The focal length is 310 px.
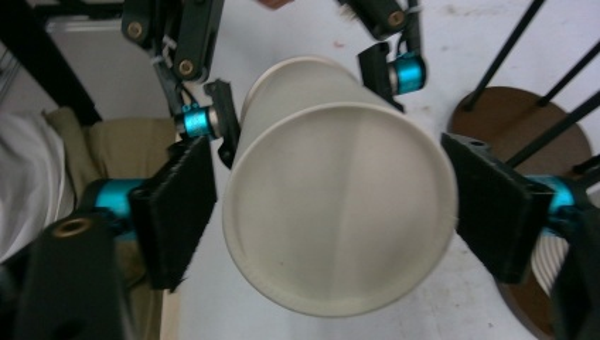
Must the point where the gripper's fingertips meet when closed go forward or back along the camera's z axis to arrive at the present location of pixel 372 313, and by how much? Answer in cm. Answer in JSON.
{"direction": "forward", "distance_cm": 8.3}

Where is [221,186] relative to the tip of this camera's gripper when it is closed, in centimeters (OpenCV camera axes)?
(-7.0, 0.7, 12.9)

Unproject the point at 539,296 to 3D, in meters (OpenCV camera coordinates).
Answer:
(0.148, 0.078, 0.188)

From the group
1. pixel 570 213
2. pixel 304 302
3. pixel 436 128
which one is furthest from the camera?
pixel 436 128

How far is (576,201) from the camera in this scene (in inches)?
2.75

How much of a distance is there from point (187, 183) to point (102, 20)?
4.482 ft

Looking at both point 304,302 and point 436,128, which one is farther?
point 436,128

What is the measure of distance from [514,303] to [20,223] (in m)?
0.39

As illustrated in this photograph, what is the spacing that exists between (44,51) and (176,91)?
393 millimetres

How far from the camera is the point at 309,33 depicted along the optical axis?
0.32 metres

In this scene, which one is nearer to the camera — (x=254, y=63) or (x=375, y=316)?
(x=375, y=316)

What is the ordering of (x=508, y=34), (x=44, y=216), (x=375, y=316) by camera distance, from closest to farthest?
(x=375, y=316), (x=44, y=216), (x=508, y=34)

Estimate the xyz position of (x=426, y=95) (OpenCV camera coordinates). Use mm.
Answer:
(116, -67, 280)

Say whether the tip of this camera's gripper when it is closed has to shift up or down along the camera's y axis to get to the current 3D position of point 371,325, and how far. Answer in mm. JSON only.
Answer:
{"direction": "down", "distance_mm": 91}

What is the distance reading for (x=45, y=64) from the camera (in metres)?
0.40

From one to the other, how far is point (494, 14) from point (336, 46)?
183 mm

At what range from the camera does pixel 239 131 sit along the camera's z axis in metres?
0.13

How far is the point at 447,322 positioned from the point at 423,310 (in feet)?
0.05

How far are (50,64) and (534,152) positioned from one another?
0.53m

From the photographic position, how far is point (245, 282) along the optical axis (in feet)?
0.67

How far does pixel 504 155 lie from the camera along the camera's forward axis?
236 millimetres

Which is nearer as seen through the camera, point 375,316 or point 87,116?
point 375,316

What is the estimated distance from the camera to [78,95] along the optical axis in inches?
17.76

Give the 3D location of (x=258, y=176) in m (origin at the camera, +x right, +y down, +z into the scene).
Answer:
(-0.010, 0.002, 0.073)

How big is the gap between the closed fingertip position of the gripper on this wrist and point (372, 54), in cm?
5.8

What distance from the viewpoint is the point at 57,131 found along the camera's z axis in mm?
342

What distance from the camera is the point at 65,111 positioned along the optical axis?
0.36 meters
